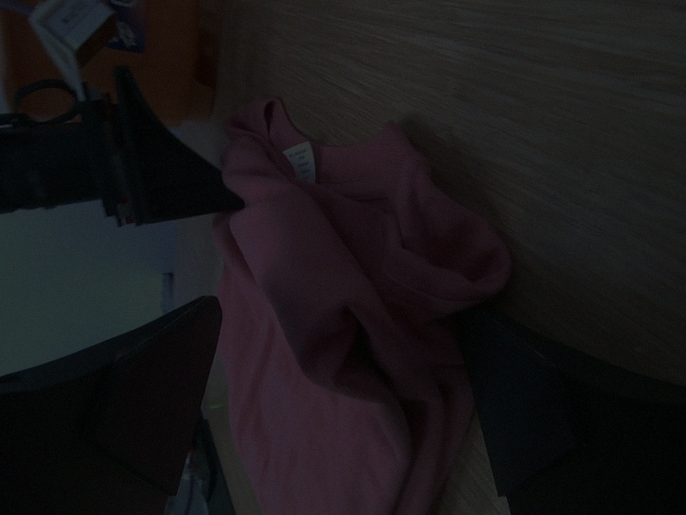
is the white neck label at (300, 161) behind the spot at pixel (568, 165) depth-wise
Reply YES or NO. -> YES
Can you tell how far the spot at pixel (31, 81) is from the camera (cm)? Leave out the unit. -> 34.1
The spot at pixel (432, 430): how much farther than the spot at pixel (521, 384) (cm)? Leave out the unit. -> 4.6
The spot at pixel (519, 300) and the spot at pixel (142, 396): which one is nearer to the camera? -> spot at pixel (142, 396)
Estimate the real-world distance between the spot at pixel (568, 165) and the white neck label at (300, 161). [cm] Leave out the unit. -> 14.3
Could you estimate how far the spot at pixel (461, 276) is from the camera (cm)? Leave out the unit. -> 13.5
